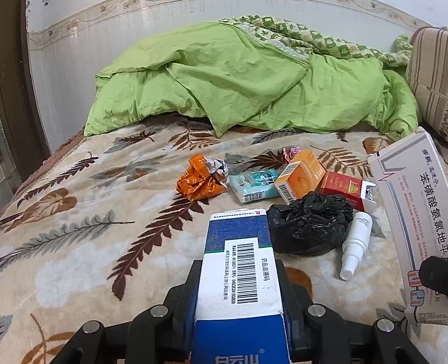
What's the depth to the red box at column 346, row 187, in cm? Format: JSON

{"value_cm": 31.7}

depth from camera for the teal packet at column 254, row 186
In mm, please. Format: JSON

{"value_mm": 327}

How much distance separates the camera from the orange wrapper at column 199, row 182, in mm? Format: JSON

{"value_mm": 318}

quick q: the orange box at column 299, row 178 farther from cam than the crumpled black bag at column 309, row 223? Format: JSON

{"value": true}

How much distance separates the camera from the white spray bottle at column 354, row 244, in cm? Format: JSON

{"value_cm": 21.1}

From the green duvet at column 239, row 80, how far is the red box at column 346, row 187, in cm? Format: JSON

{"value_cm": 37.7}

